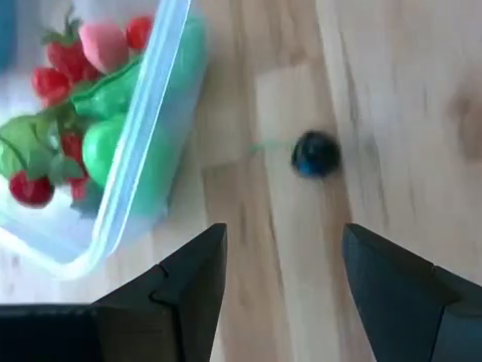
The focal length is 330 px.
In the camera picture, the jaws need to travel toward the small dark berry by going up.
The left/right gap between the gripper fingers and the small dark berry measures 18 millimetres right.
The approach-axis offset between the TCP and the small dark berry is 67 millimetres.
